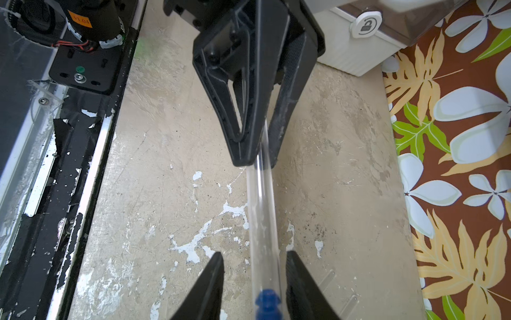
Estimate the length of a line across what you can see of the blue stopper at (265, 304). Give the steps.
Actual size ~ 1.1 cm
Edges: (256, 304), (279, 304)
Size in pixels = 279 - 256 = 23 px
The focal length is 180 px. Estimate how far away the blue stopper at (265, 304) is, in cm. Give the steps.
Depth = focal length * actual size / size in pixels = 180 * 1.1 / 23 = 8.6 cm
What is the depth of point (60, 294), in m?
0.211
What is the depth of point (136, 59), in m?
0.306
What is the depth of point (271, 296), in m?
0.081
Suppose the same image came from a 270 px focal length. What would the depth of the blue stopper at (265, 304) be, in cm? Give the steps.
Depth = focal length * actual size / size in pixels = 270 * 1.1 / 23 = 12.9 cm
